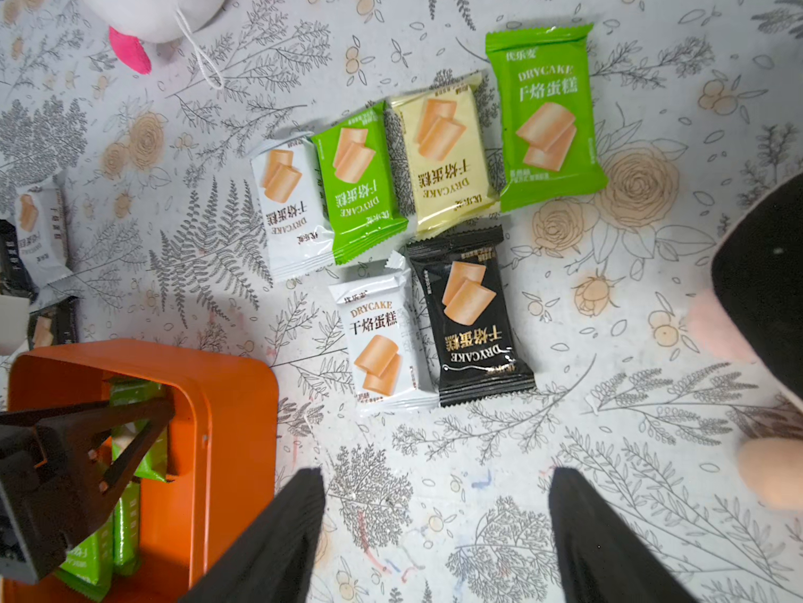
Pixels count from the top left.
Prompt: Let me know the depth of the black packet at 485,369. Answer in cm.
Response: 19cm

Prompt: Let me know the depth of the white packet at 283,160. Answer in cm.
Response: 23cm

Prompt: Let me know the depth of the green packet at 538,58. Answer in cm.
Response: 18cm

Prompt: Let me know the depth of the orange storage box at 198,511. Answer in cm.
Response: 20cm

Prompt: Gripper vs the orange storage box in the camera picture: move up or move down to point straight at it?
Response: down

Prompt: Say whether the green packet at 538,58 is left of the gripper. Return a boolean.
Response: false

